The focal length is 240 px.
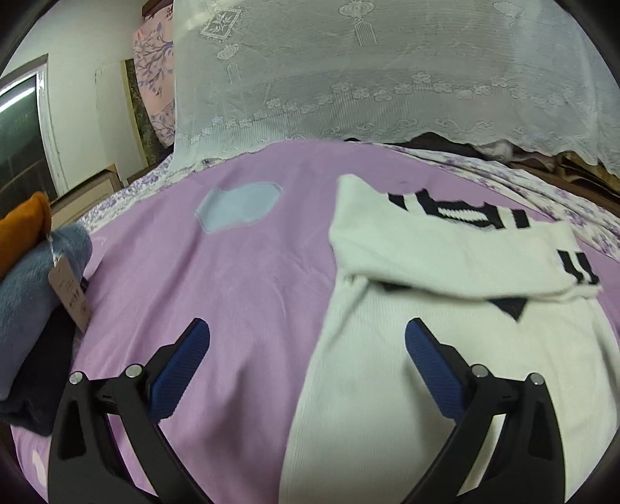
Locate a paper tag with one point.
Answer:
(69, 294)

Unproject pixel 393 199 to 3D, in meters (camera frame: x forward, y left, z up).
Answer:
(0.307, -0.119, 0.078)

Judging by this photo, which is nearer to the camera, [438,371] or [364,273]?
[438,371]

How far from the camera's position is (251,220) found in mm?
321

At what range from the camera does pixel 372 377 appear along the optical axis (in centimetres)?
13.2

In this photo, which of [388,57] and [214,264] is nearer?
[214,264]

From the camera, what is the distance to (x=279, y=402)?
0.122 m

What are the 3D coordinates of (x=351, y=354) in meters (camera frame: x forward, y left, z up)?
(0.145, -0.029, -0.065)

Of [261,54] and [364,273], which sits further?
[261,54]

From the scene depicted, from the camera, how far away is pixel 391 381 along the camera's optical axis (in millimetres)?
128

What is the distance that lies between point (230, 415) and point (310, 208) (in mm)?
269

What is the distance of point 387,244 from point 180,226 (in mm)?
302

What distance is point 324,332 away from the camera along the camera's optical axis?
15.2cm

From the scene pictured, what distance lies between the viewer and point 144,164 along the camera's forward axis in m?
1.225

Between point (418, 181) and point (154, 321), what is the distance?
0.435 meters

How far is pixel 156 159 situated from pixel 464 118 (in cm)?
165.2

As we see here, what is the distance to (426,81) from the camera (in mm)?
444

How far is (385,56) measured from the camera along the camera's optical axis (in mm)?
447

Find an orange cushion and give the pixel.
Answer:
(23, 232)
